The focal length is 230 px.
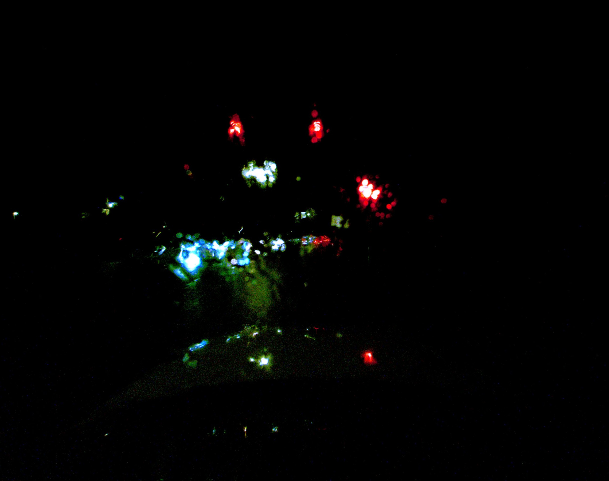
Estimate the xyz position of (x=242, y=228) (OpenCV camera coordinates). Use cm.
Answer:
(-569, -88, 1957)

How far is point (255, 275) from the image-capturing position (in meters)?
9.72

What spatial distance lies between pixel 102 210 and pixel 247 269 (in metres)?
25.4

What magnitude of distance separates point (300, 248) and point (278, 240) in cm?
1531

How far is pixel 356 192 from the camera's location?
9.71m

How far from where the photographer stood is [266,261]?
53.9ft

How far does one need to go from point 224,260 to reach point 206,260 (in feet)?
5.34

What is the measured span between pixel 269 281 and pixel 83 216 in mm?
29489

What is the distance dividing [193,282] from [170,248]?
31.8 metres

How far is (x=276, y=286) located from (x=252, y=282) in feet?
3.44

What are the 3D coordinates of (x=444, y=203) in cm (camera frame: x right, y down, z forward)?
(305, -78, 514)

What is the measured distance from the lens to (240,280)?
8784 millimetres

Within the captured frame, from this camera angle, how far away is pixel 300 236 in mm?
70869

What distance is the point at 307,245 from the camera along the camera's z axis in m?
70.9

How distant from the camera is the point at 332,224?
24.6 meters

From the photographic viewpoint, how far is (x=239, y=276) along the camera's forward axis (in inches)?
379

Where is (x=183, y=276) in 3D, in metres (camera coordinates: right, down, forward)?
(-5.38, 1.58, 9.77)

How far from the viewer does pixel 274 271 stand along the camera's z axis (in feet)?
35.6
